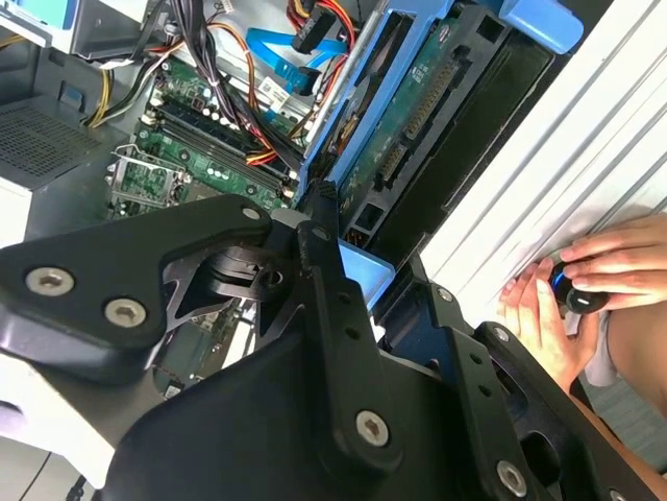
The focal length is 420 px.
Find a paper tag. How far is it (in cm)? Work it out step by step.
Position in the image: (278, 96)
Edges: (261, 85), (282, 103)
Size in pixels = √((282 - 261)² + (103 - 85)²) = 28 px
True size ≈ 2.3 cm
Distance = focal length · true size / size in pixels = 420 · 2.3 / 28 = 34.5 cm
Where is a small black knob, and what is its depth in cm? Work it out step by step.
Position in the image: (579, 302)
Edges: (551, 274), (597, 309)
Size in pixels = √((597 - 551)² + (309 - 274)²) = 58 px
True size ≈ 6.0 cm
Distance = focal length · true size / size in pixels = 420 · 6.0 / 58 = 43.4 cm
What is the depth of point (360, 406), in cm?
6.5
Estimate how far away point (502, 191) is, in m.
0.441
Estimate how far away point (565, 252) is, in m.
0.452
